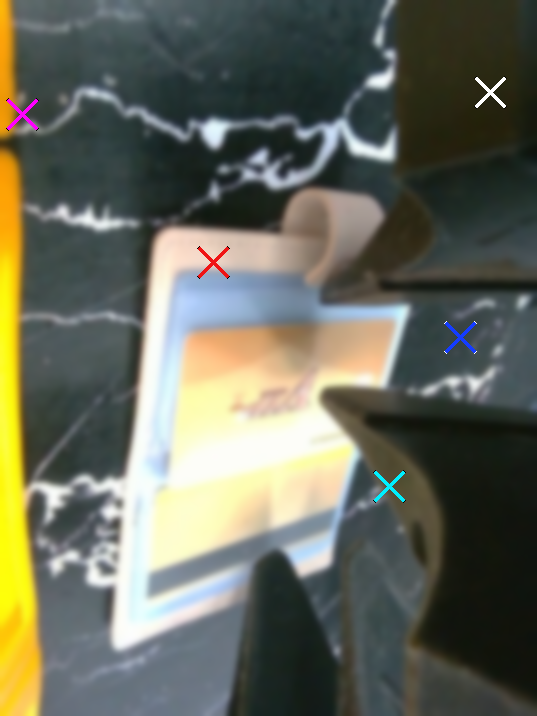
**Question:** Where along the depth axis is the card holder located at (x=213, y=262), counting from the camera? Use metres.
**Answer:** 0.134 m

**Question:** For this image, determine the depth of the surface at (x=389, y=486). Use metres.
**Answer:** 0.091 m

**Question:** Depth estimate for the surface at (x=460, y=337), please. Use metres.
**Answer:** 0.229 m

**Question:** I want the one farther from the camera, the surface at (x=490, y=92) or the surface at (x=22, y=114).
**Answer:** the surface at (x=22, y=114)

